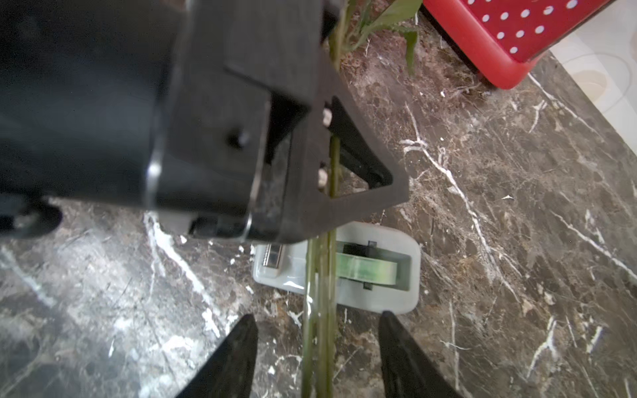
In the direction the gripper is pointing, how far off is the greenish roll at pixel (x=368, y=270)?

Approximately 0.043 m.

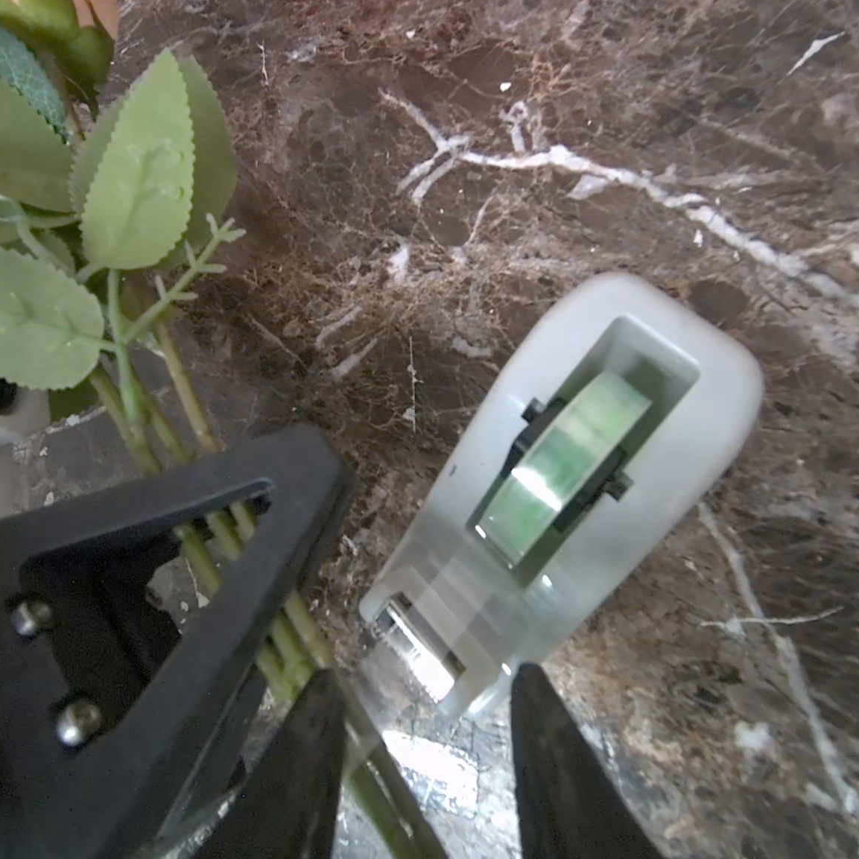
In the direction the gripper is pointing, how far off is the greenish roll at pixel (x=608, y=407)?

Approximately 0.034 m.

